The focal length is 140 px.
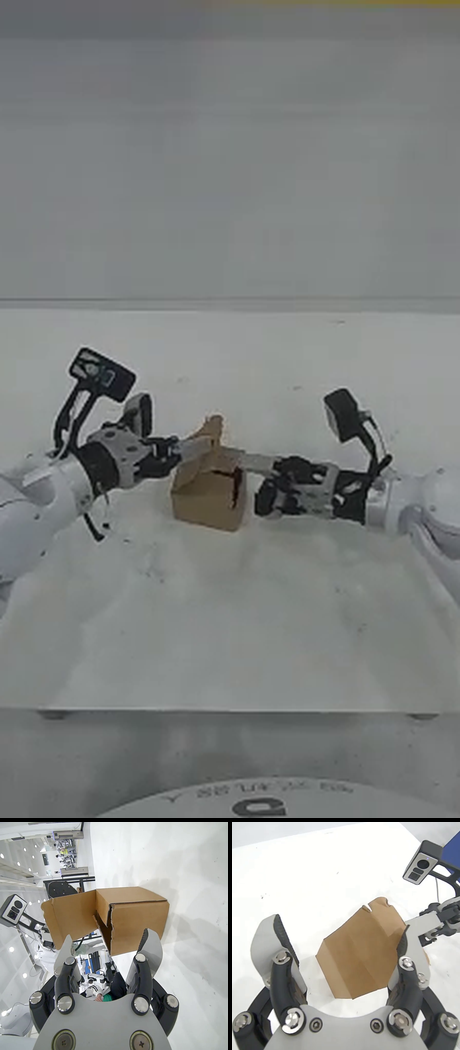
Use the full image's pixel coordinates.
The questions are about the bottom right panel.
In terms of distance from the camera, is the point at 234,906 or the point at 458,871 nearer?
the point at 458,871

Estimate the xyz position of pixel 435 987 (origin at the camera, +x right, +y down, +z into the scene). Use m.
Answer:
(0.194, 0.113, 0.314)

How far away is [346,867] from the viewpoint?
13.94 inches

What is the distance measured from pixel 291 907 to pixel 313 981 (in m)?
0.141

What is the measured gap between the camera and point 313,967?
24.6cm

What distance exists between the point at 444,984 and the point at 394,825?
0.573 m

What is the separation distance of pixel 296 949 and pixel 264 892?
12.5 centimetres

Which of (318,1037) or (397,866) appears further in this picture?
(397,866)

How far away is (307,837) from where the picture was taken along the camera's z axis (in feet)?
1.139

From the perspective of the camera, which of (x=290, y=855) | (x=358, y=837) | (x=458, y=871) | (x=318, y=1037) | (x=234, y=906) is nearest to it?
(x=318, y=1037)

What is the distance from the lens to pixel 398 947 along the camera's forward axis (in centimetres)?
11.5

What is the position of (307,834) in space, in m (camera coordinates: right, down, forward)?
(-0.101, -0.263, 0.349)

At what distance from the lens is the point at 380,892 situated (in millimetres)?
362

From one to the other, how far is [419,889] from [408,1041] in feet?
1.496

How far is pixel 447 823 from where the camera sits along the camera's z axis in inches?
108.71

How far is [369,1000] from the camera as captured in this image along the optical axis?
25.8 centimetres

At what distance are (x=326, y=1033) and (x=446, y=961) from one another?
39.0 centimetres

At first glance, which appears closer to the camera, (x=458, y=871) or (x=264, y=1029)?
(x=264, y=1029)

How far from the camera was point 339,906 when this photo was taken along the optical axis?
0.305m

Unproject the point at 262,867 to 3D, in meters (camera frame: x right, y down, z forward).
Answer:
(-0.172, -0.140, 0.277)

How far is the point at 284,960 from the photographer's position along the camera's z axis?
3.39 inches

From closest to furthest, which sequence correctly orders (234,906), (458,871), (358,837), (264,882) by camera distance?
(458,871) → (234,906) → (264,882) → (358,837)

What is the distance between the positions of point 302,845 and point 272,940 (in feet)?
1.100
